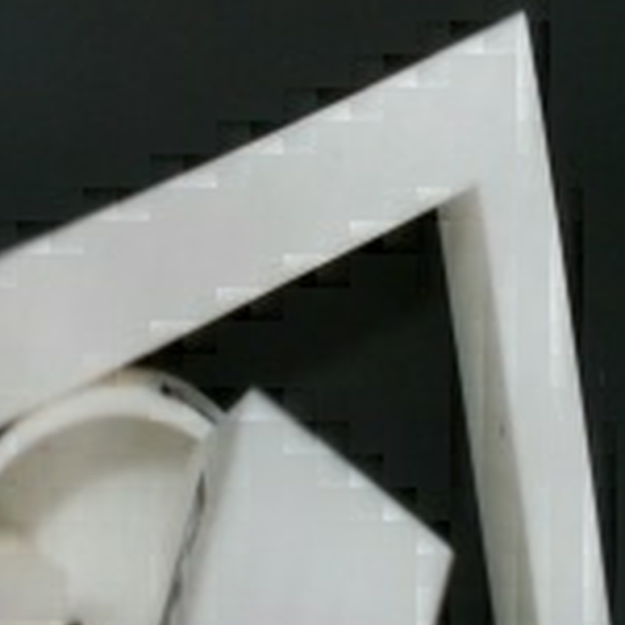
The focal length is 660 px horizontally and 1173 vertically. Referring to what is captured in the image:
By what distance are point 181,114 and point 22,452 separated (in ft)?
0.213

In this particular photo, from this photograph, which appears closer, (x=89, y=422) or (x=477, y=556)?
(x=89, y=422)

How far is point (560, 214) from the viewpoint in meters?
0.208

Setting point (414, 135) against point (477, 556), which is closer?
point (414, 135)

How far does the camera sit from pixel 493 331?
0.175m

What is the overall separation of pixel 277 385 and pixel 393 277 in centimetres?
4.0

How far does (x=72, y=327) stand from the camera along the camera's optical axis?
0.150 meters

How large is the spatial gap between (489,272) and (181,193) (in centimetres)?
8.0

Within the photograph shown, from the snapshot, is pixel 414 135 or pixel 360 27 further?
pixel 360 27

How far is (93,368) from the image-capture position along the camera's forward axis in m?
0.151

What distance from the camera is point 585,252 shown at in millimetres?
210

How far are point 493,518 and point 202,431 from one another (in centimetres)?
9.1

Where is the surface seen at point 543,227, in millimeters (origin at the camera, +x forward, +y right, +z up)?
(174, 61, 13)

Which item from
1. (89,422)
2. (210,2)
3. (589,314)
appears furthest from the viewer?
(589,314)

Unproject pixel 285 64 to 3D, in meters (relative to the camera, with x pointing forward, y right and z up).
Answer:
(0.190, -0.008, 0.040)

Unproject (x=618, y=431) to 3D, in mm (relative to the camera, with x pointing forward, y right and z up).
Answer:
(213, 100, -22)

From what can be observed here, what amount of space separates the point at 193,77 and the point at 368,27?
0.169 feet

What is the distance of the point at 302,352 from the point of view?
192 mm

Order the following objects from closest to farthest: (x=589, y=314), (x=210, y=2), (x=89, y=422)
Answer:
(x=89, y=422) < (x=210, y=2) < (x=589, y=314)

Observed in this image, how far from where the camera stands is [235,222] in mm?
157

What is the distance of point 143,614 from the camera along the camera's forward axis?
0.175m

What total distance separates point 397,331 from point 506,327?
0.036 metres

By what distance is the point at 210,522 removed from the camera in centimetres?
10.1
